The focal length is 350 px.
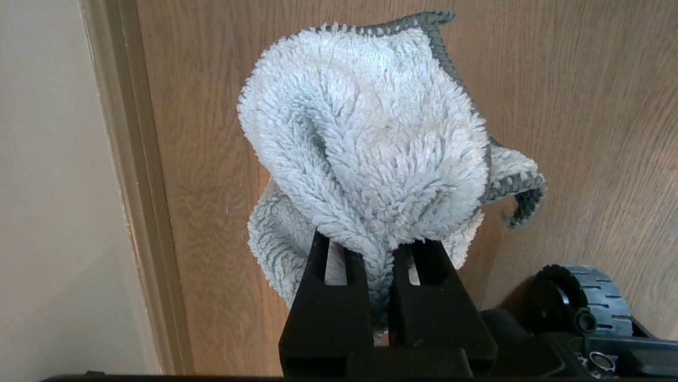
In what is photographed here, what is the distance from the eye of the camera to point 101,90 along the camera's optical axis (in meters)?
0.374

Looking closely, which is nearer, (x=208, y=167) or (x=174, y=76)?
(x=174, y=76)

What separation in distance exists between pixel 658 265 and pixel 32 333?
81.1cm

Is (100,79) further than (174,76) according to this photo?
No

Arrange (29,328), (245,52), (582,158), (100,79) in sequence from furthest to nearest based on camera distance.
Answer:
(582,158), (245,52), (100,79), (29,328)

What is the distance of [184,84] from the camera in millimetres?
443

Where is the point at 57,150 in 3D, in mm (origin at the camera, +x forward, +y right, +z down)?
(325, -263, -38)

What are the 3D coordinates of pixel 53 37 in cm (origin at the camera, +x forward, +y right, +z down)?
(31.3, -25.5, -13.6)

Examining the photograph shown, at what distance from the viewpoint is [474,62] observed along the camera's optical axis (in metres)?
0.436

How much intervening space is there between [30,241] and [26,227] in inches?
0.56

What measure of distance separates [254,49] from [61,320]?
0.361 metres

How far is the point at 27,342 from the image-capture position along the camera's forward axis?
31.7cm

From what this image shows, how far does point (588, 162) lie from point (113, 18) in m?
0.611

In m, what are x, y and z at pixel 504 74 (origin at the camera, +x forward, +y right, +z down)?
(0.441, 0.206, -0.146)

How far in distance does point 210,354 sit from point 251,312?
0.433 feet

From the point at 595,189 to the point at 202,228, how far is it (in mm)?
576

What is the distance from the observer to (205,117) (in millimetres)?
461

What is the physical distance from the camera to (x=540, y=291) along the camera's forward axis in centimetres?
51.6

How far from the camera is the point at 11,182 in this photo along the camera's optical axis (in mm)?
281

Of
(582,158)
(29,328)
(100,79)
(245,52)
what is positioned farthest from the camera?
(582,158)

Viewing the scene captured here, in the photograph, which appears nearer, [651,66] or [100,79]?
[100,79]

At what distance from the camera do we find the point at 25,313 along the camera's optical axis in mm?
310

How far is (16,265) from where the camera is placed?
11.58 inches
